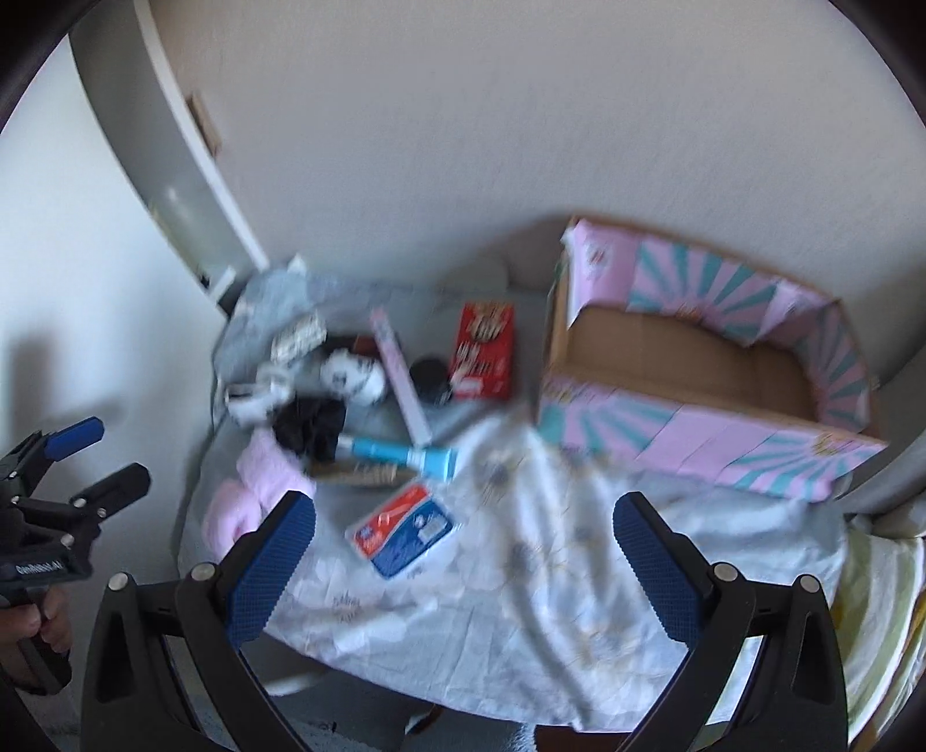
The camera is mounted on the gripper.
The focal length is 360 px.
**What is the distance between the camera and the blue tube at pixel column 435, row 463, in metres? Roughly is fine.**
Around 0.26 metres.

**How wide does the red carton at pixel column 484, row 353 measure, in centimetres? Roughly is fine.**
Something like 5 centimetres.

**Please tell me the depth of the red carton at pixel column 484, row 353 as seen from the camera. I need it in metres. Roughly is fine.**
Approximately 0.29 metres.

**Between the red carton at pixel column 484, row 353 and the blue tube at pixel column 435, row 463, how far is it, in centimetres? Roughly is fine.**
I get 10 centimetres.

